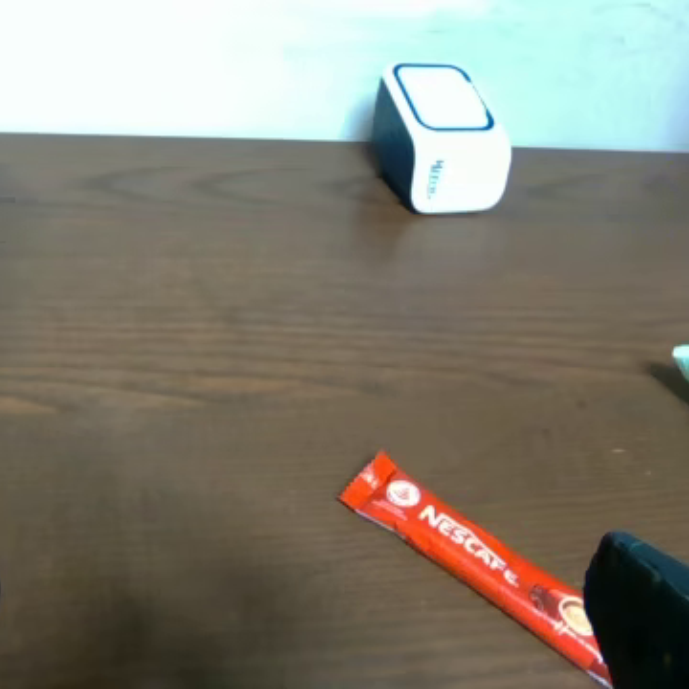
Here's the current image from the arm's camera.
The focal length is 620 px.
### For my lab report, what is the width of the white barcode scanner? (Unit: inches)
4.7in

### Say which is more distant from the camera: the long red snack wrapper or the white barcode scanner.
The white barcode scanner

